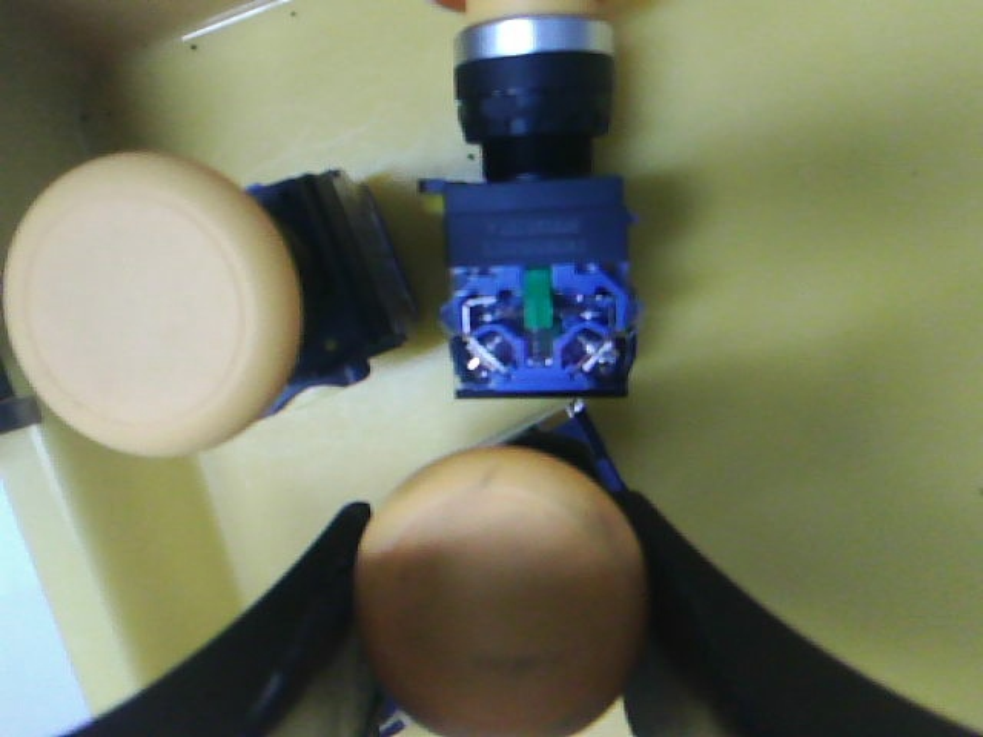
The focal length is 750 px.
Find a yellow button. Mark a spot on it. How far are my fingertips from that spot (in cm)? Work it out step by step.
Where the fingertips would meet: pixel (501, 556), depth ≈ 11.7 cm
Yellow button: pixel (151, 290), depth ≈ 9.3 cm
Forward = object depth − fingertip depth = 9.3 − 11.7 = -2.4 cm
Right of the fingertips ≈ -4.3 cm
Down from the fingertips ≈ -3.9 cm
Straight-line distance = √(forward² + right² + down²) = √((-2.4)² + (-4.3)² + (-3.9)²) = 6.3 cm
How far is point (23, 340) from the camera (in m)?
0.096
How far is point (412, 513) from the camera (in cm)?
9.3
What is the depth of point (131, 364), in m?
0.094
